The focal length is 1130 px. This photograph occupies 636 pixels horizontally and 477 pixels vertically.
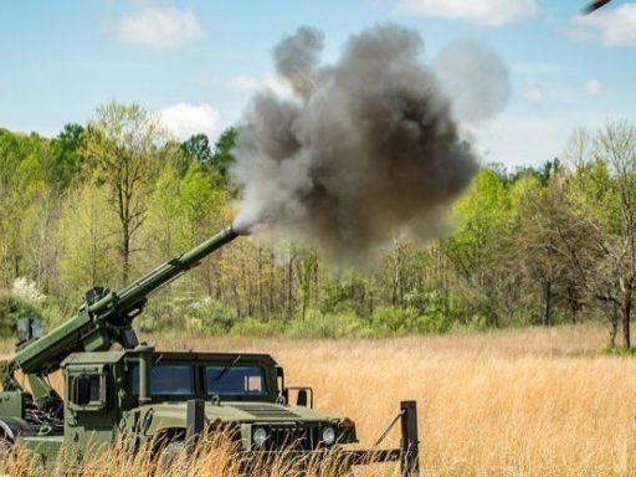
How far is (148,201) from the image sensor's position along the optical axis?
55.0 meters

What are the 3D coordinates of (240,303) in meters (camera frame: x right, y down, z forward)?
(-4.13, 3.47, 60.31)

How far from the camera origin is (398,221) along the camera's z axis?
12804mm

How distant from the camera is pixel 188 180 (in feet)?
212

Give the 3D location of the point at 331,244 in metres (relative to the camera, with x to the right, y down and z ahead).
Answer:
(0.15, 0.06, 12.73)

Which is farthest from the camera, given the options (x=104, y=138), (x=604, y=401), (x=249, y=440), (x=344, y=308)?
(x=344, y=308)

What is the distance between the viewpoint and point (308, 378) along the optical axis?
72.4 feet

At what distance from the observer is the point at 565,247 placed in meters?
43.8

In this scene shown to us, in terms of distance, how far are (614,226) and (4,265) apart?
34.8m

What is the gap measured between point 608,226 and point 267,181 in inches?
1381

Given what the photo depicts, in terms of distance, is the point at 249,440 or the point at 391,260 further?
the point at 391,260

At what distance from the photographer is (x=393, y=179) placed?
12272 mm

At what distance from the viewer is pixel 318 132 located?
12047mm

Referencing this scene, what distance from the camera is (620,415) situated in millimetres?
17552

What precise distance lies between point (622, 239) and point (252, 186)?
27049mm

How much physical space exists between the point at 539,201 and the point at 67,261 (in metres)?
20.0

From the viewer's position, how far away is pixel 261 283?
2281 inches

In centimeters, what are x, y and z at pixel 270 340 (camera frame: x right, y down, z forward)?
(-168, 359, 3974)

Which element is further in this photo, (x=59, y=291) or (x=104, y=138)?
(x=59, y=291)

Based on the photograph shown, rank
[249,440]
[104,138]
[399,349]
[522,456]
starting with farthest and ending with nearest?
[104,138]
[399,349]
[522,456]
[249,440]

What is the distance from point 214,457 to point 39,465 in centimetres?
286

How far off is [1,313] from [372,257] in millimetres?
32788

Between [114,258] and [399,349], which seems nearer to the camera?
[399,349]
